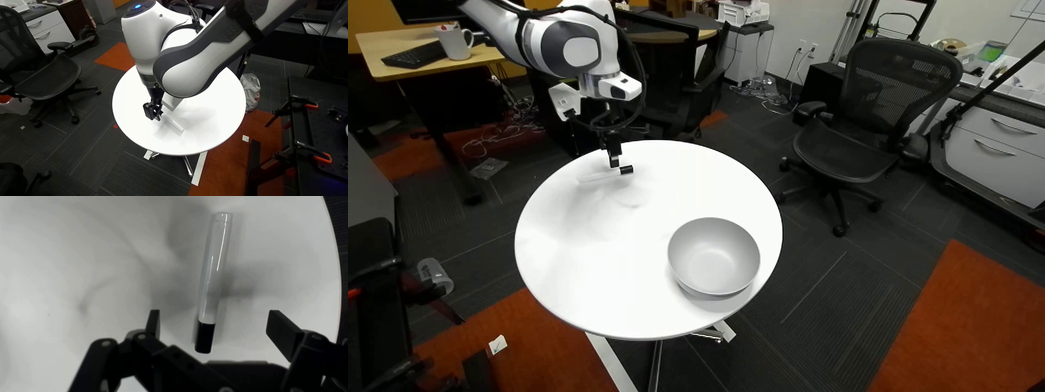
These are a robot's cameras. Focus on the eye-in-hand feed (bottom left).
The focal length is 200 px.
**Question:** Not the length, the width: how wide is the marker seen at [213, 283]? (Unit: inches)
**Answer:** 0.9 inches

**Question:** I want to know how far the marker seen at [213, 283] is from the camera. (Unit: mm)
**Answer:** 203 millimeters

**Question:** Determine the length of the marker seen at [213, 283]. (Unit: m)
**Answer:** 0.147 meters

